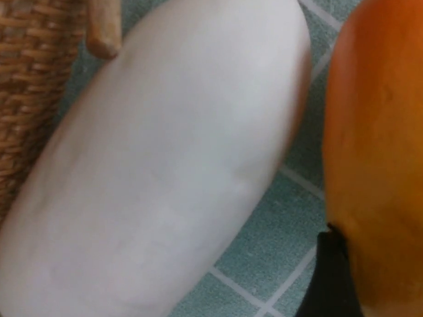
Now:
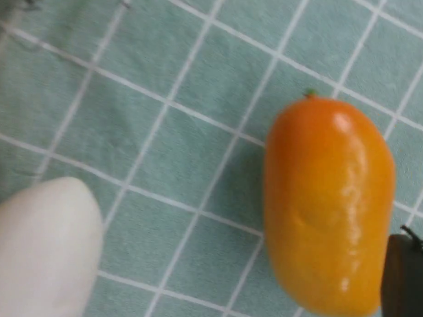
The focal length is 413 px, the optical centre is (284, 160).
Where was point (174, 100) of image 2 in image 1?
out of view
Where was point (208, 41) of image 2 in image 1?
out of view
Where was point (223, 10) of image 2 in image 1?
out of view
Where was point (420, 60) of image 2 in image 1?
out of view
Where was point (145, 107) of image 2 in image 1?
out of view
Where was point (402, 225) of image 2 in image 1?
out of view
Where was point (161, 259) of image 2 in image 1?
hidden
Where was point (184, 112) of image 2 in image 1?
out of view
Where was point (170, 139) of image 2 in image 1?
out of view
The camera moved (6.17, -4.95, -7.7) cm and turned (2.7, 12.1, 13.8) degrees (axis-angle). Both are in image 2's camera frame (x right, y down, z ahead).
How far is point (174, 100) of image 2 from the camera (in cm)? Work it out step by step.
Same point in image 1: out of view, so can't triangulate
Estimated depth ≈ 21.4 cm
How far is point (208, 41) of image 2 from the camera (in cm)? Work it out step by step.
Same point in image 1: out of view, so can't triangulate
Estimated depth ≈ 21.4 cm
